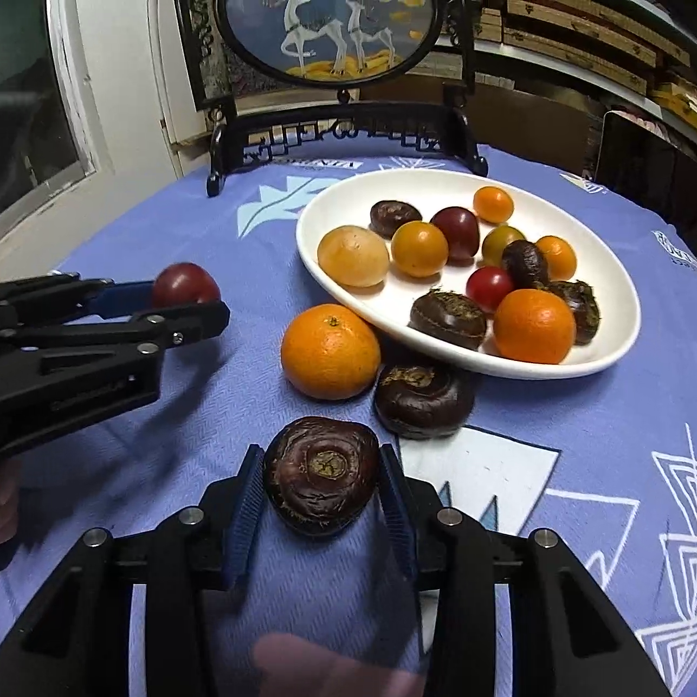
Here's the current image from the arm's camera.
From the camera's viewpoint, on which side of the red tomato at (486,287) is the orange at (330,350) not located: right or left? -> right
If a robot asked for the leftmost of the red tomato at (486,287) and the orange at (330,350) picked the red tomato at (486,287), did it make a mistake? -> yes
